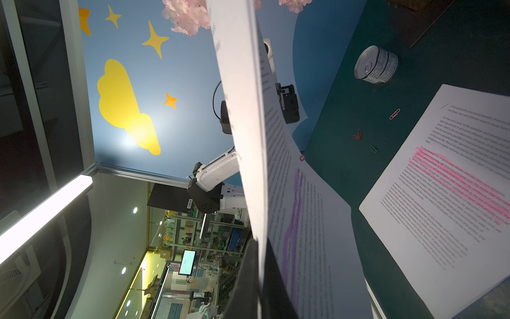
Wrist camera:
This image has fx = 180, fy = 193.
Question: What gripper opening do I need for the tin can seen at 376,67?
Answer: 9.4 cm

